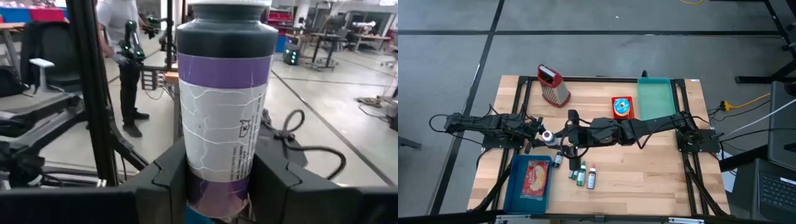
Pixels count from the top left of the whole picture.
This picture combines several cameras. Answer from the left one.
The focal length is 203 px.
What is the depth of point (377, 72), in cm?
500.0
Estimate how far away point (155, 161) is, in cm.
7.4
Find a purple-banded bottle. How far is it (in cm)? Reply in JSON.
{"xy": [224, 106], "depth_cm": 6.4}
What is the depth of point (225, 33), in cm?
5.6
